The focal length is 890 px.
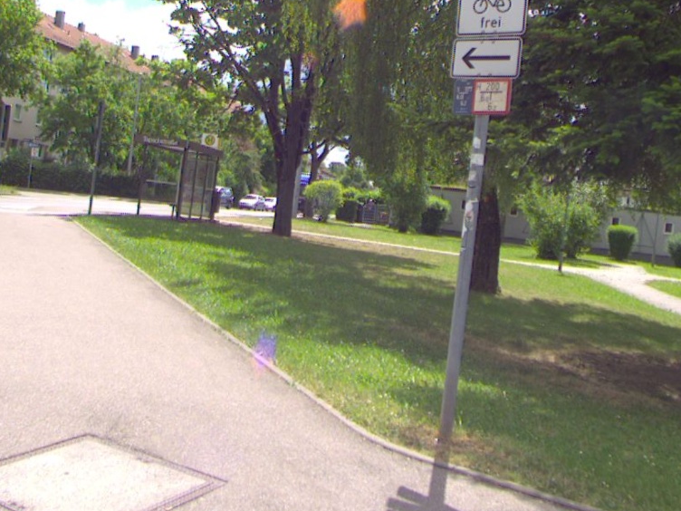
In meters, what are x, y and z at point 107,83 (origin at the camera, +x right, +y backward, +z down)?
(-17.38, -64.70, -12.26)

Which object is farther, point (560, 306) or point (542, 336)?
point (560, 306)

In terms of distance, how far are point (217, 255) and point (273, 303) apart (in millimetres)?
7190

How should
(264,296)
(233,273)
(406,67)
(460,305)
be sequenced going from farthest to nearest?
1. (406,67)
2. (460,305)
3. (233,273)
4. (264,296)

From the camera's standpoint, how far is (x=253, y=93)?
1122 inches

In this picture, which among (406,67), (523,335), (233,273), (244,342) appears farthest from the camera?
(406,67)

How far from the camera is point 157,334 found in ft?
24.3

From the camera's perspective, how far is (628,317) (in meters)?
17.2

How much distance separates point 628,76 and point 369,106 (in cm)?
1023

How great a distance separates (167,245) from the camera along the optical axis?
17.4m

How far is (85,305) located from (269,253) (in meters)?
11.8

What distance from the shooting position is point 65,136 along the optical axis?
65043 millimetres

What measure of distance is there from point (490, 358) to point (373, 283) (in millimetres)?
8172

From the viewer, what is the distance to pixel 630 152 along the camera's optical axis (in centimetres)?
761

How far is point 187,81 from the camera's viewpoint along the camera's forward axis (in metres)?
28.7

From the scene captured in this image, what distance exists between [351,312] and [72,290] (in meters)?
3.39

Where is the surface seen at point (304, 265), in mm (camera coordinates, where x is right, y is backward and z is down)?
(-755, -18367, 179)

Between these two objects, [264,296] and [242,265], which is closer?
[264,296]

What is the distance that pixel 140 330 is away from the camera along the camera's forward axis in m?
7.50

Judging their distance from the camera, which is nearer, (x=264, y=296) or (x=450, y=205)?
(x=264, y=296)

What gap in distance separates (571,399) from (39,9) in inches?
1707

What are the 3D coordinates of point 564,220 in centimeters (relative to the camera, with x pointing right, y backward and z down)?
(933, -3830, -143)

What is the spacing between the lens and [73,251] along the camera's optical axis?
13.7 meters
